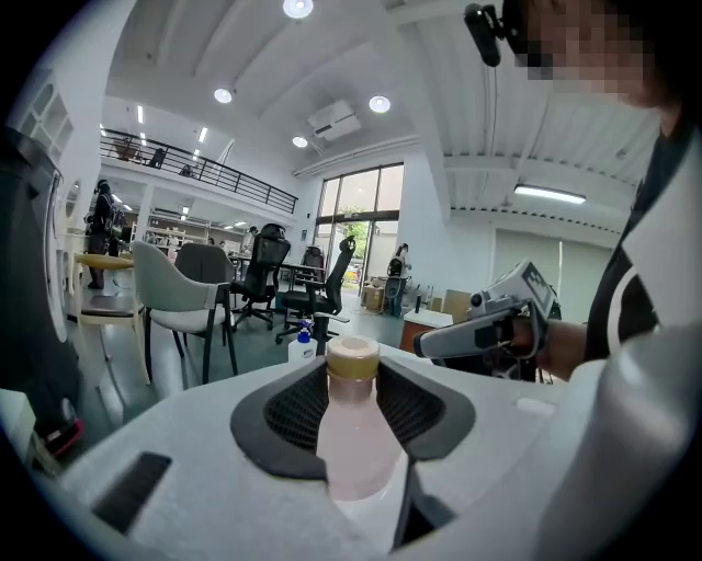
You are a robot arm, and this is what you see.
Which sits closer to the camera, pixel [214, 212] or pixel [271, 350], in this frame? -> pixel [271, 350]
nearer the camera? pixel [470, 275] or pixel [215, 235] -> pixel [470, 275]
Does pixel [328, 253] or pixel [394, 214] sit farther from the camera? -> pixel [328, 253]
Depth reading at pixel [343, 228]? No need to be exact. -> 6.0 metres
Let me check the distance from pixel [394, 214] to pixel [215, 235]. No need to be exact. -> 7.2 metres
